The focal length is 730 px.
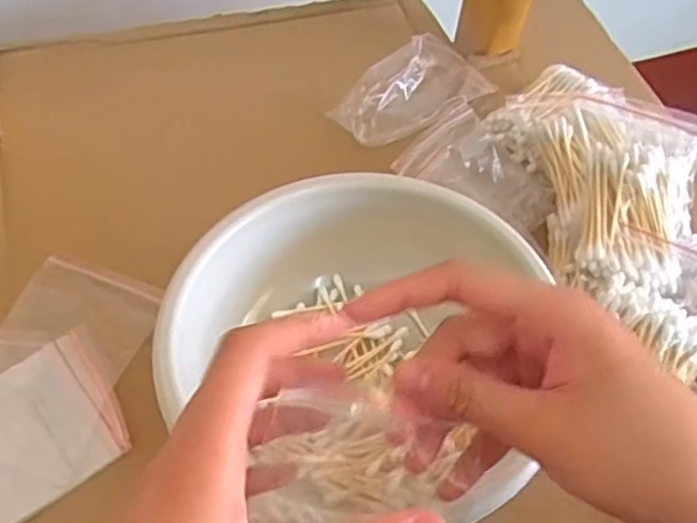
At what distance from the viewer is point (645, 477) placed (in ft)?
0.695

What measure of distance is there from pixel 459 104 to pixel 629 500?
337 millimetres

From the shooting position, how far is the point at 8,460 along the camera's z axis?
37.5 cm

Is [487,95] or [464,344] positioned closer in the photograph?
[464,344]

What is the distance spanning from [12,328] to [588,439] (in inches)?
12.91

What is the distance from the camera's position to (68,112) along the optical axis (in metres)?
0.507

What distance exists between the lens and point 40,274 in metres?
0.433

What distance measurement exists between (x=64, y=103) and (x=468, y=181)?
0.282 metres

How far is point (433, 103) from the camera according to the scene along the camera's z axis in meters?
0.520

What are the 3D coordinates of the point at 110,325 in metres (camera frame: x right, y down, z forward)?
(-0.133, 0.036, 0.415)

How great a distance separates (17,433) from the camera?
1.259ft

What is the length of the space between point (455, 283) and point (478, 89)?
0.322m

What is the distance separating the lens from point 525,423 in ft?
0.751

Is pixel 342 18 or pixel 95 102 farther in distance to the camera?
pixel 342 18

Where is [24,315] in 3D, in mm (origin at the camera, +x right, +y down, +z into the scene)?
(-184, 31, 420)

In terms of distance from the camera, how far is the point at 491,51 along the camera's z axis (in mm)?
545

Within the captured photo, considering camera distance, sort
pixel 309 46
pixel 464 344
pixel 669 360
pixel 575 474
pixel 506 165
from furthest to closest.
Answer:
pixel 309 46 > pixel 506 165 > pixel 669 360 > pixel 464 344 > pixel 575 474

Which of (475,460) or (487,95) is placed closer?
(475,460)

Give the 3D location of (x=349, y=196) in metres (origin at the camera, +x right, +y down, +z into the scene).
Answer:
(0.001, -0.034, 0.379)

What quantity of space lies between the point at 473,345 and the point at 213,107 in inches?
13.34

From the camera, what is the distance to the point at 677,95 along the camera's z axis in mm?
1252

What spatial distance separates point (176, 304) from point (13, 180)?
19.6cm

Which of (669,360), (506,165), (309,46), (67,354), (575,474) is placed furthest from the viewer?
(309,46)
